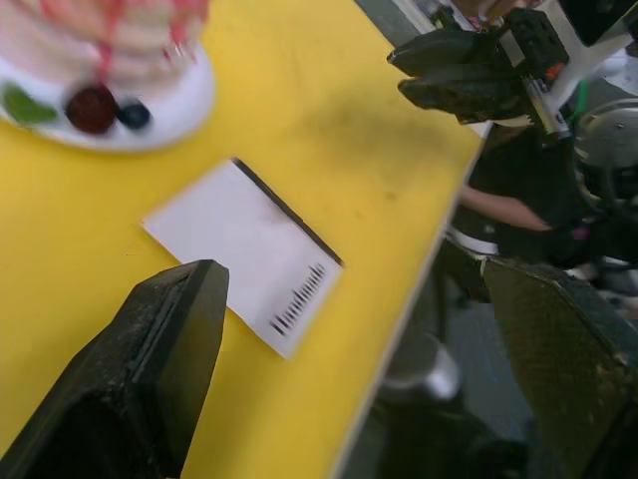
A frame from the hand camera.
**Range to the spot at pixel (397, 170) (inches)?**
12.2 in

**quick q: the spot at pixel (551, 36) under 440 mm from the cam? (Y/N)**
Y

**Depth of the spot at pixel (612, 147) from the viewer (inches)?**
11.9 in

